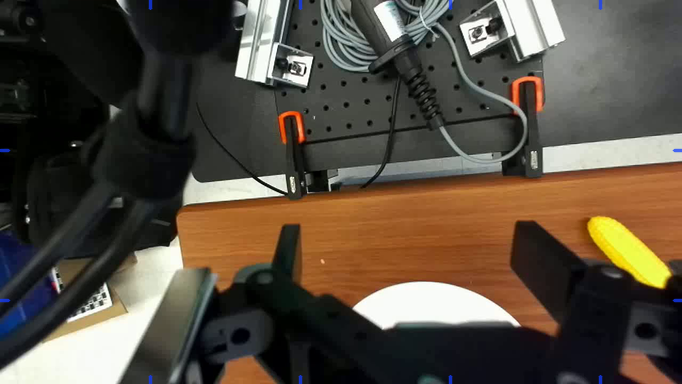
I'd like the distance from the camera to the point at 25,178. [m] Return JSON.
{"answer_m": 1.085}

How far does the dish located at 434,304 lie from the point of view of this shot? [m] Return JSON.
{"answer_m": 0.398}

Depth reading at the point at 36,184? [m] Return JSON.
{"answer_m": 1.036}

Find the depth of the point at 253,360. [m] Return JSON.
{"answer_m": 0.523}

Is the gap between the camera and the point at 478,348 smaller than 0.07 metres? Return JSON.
{"answer": false}

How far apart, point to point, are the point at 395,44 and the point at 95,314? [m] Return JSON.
{"answer_m": 1.580}

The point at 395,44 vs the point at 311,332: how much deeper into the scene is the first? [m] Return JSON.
{"answer_m": 0.336}

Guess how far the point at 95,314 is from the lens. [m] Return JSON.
{"answer_m": 1.483}

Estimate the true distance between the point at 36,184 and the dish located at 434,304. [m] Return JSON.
{"answer_m": 1.115}

